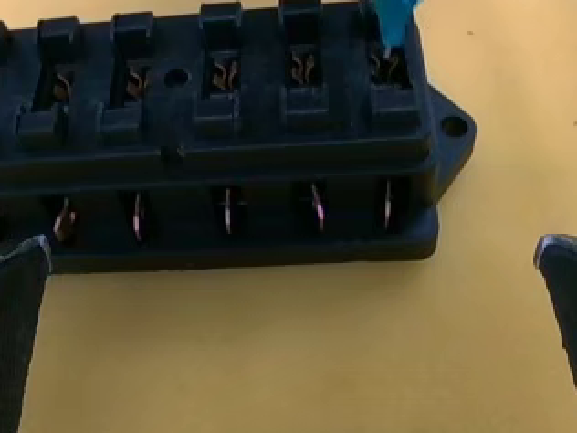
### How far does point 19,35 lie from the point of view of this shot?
14.1cm

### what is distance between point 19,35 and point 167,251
5.3cm

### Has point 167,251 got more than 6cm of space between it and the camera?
yes

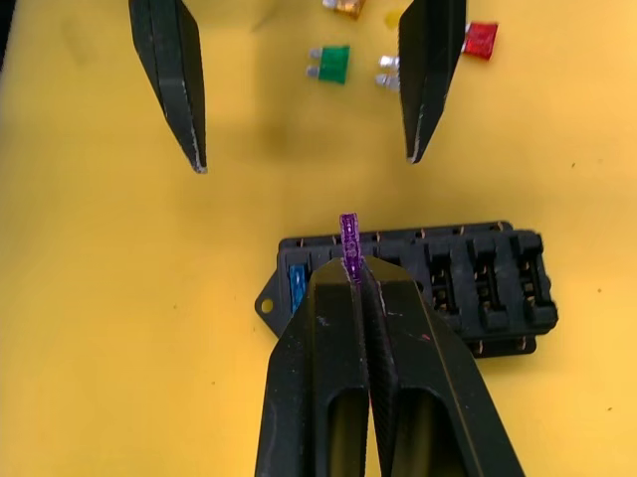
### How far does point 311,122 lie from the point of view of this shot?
16.9cm

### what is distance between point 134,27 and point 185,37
1.4cm

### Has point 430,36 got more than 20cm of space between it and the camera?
no

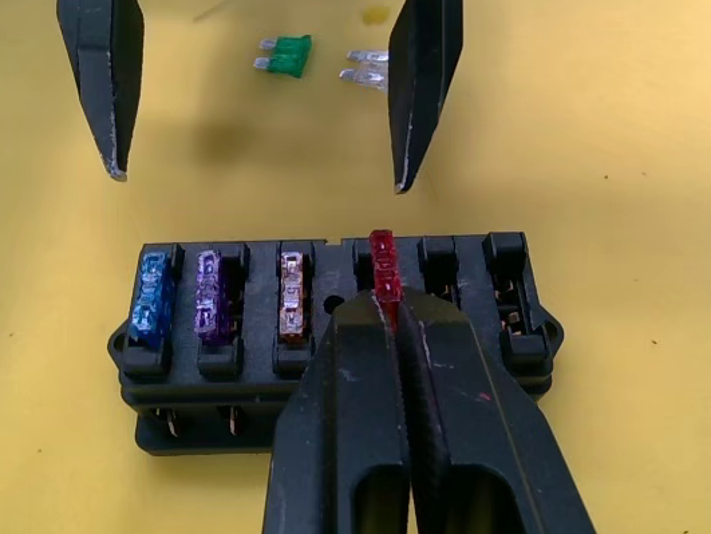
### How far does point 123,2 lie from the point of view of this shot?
12.6cm

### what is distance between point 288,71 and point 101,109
7.5cm

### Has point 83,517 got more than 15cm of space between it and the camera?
no

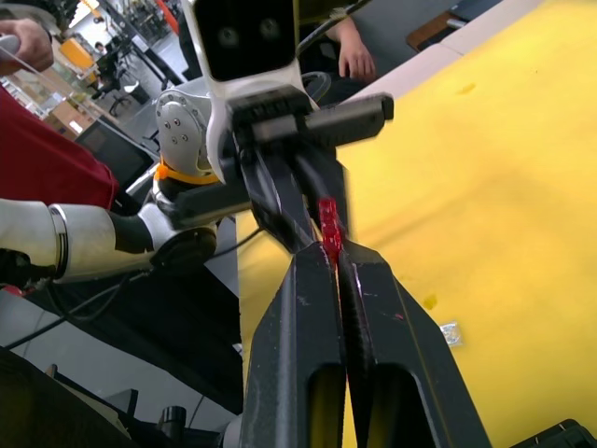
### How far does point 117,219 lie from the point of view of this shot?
32.7cm

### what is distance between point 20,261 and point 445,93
48.4cm

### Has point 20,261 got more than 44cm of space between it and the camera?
no

